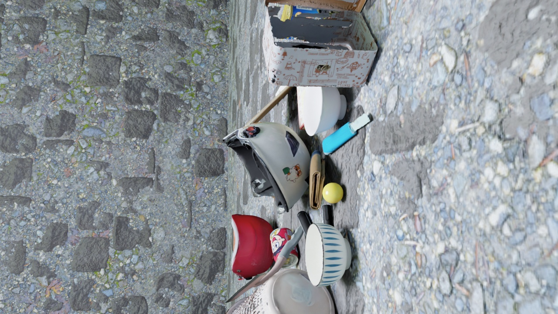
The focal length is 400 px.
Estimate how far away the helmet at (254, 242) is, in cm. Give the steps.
Edge pixels: (249, 215), (249, 279)
Actual size ≈ 21.3 cm
Size in pixels = 279 - 215 = 64 px
Distance = focal length · actual size / size in pixels = 400 · 21.3 / 64 = 133.1 cm
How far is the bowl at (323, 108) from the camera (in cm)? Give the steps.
Edge pixels: (313, 86), (313, 135)
Actual size ≈ 9.7 cm
Size in pixels = 135 - 86 = 49 px
Distance = focal length · actual size / size in pixels = 400 · 9.7 / 49 = 79.2 cm
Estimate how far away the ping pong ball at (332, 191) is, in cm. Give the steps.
Edge pixels: (322, 193), (343, 193)
Actual size ≈ 4.2 cm
Size in pixels = 343 - 322 = 21 px
Distance = focal length · actual size / size in pixels = 400 · 4.2 / 21 = 80.0 cm
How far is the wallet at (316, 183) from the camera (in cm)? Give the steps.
Edge pixels: (318, 151), (315, 209)
Actual size ≈ 12.4 cm
Size in pixels = √((318 - 315)² + (209 - 151)²) = 58 px
Distance = focal length · actual size / size in pixels = 400 · 12.4 / 58 = 85.5 cm
